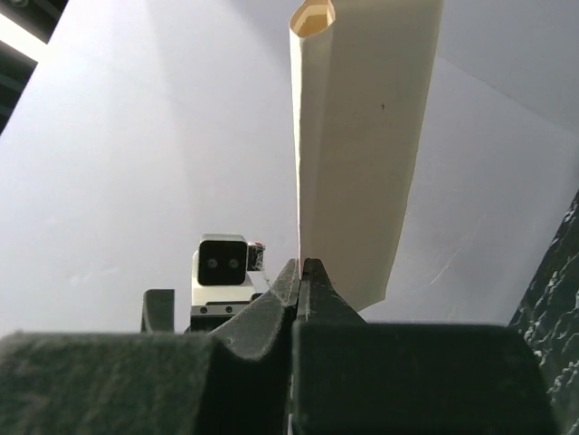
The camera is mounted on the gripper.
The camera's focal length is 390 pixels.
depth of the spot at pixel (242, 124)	71 cm
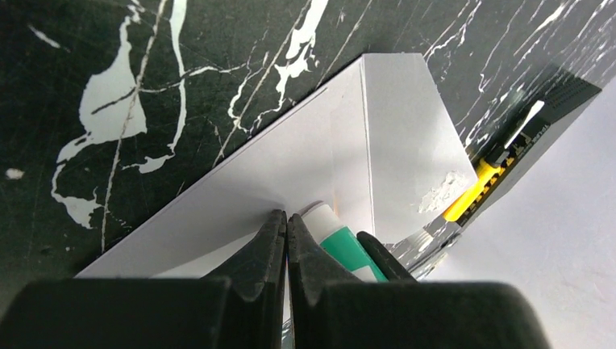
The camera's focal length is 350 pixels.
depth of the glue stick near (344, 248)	16 cm
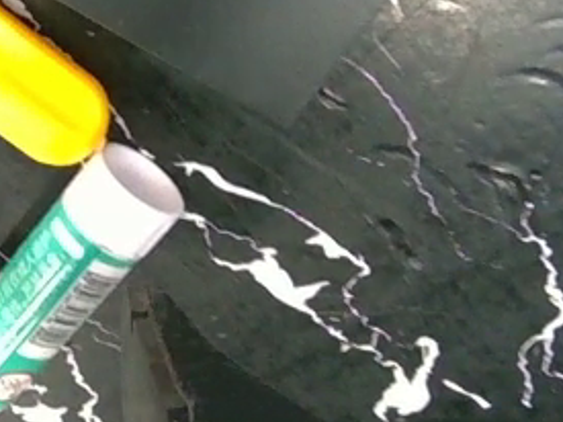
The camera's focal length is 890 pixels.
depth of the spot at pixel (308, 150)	17 cm
